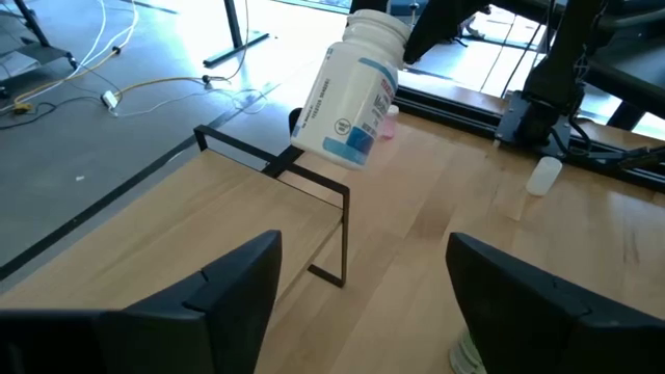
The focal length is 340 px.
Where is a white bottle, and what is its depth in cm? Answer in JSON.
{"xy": [354, 88], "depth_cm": 18.8}
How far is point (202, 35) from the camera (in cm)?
279.7
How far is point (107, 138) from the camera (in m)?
1.841
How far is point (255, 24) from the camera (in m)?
3.022
